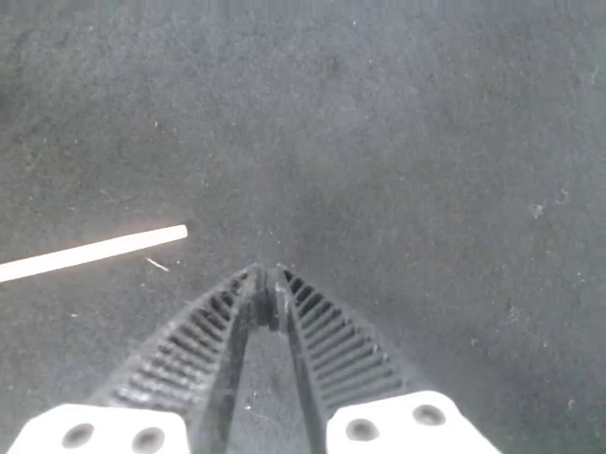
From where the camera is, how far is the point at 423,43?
155 millimetres

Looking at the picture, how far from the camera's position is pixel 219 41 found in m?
0.157

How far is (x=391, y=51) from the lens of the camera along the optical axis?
0.156m

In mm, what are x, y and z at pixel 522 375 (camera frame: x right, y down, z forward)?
(77, 53, 148)

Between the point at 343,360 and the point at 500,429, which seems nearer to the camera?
the point at 343,360

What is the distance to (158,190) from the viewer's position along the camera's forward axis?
155mm

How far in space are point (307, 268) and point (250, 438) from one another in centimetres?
6.2

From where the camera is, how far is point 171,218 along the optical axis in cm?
15.4

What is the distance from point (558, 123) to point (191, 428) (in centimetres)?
15.2

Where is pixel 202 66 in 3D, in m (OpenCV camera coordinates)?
(-0.035, -0.056, 0.157)

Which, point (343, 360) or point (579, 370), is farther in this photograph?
point (579, 370)

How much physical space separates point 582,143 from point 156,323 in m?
0.163

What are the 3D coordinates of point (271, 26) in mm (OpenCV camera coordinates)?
(-10, -71, 157)

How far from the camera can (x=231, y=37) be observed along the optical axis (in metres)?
0.157

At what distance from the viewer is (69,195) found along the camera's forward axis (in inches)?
6.12

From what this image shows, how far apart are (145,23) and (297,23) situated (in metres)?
0.056

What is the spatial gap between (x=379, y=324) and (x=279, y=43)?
0.107m

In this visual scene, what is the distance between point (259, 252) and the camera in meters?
0.153

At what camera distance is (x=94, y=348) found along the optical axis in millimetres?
152

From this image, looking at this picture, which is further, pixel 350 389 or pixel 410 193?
pixel 410 193

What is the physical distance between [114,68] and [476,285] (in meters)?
0.151
